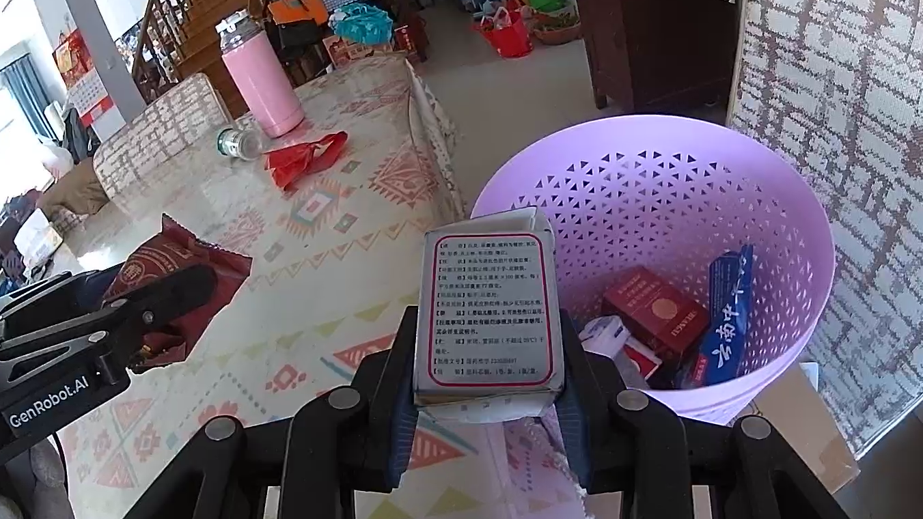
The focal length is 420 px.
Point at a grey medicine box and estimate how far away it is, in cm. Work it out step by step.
Position in the image: (490, 319)
Edges: (419, 304), (559, 306)
Apparent span = sqrt((559 - 419)**2 + (306 - 304)**2) = 140 px
Actual span ~ 3.4 cm
Depth = focal length * actual span / apparent span = 420 * 3.4 / 140 = 10.2 cm
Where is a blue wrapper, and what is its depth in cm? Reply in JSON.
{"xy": [727, 313], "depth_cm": 25.0}
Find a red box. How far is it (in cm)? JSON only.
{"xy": [656, 309], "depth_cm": 32.6}
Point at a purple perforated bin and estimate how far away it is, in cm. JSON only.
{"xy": [663, 176], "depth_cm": 30.7}
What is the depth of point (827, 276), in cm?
15.3
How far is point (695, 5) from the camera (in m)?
1.238
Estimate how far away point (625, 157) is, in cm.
30.7
